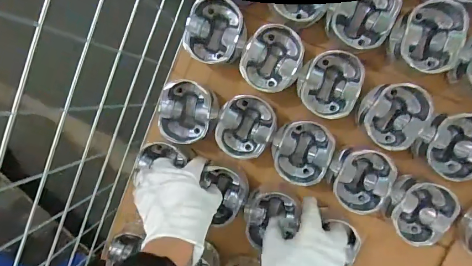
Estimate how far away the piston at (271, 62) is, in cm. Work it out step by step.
Edge pixels: (271, 23), (271, 92)
True size ≈ 9.4 cm
Size in pixels = 92 - 23 = 69 px
Focal length ≈ 330 px
Depth = focal length × true size / size in pixels = 330 × 9.4 / 69 = 45.0 cm
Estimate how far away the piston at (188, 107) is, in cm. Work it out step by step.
Edge pixels: (188, 79), (188, 144)
True size ≈ 9.1 cm
Size in pixels = 144 - 79 = 65 px
Depth = focal length × true size / size in pixels = 330 × 9.1 / 65 = 46.2 cm
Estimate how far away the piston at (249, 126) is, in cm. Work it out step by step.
Edge pixels: (245, 94), (245, 159)
True size ≈ 9.0 cm
Size in pixels = 159 - 94 = 65 px
Depth = focal length × true size / size in pixels = 330 × 9.0 / 65 = 45.7 cm
